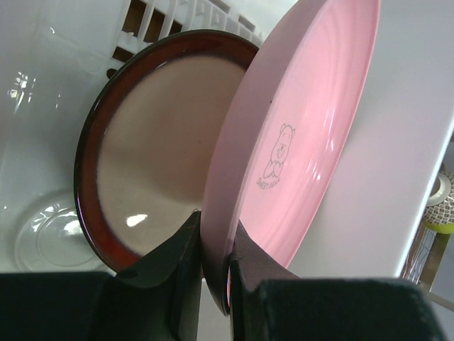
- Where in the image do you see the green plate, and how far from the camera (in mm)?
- I can't find the green plate in this picture.
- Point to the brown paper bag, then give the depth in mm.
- There isn't a brown paper bag in this view.
